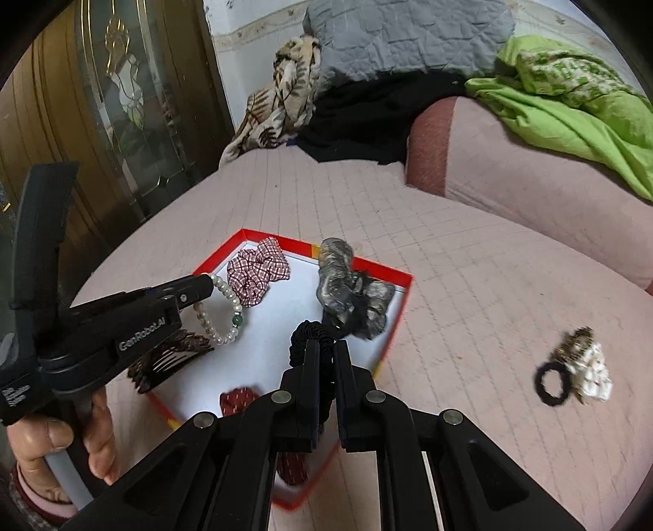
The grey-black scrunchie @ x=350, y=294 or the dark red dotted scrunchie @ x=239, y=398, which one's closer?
The dark red dotted scrunchie.
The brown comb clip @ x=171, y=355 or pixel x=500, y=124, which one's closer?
The brown comb clip @ x=171, y=355.
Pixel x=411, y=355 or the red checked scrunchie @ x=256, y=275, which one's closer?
Pixel x=411, y=355.
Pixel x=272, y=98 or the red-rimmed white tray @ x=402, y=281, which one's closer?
The red-rimmed white tray @ x=402, y=281.
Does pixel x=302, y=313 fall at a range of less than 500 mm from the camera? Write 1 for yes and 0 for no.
1
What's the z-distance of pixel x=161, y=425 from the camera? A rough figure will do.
0.20 m.
